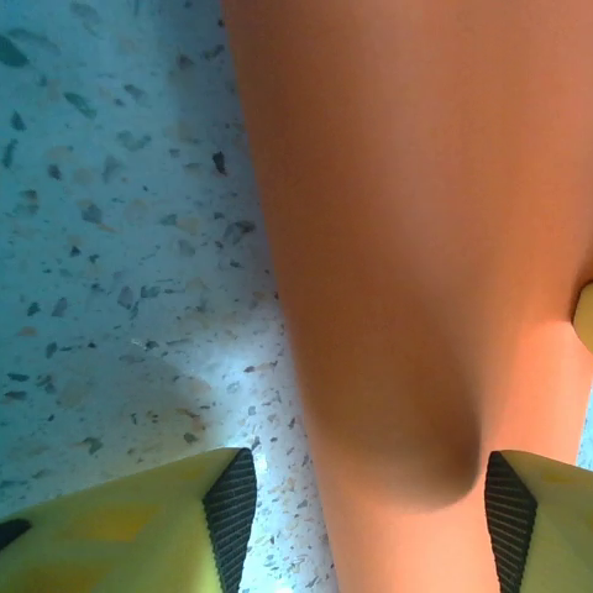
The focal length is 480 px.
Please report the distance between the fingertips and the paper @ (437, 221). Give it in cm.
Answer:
Something like 5.1 centimetres.
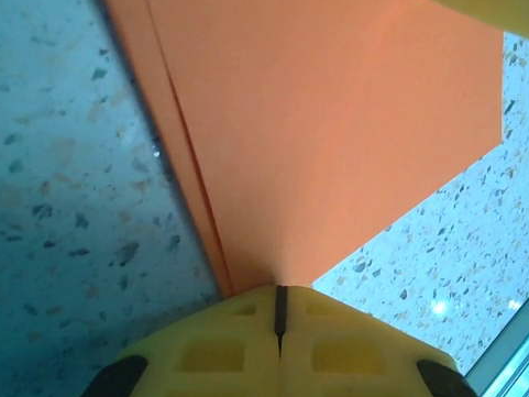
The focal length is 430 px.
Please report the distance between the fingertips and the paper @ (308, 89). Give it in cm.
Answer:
Something like 4.8 centimetres.
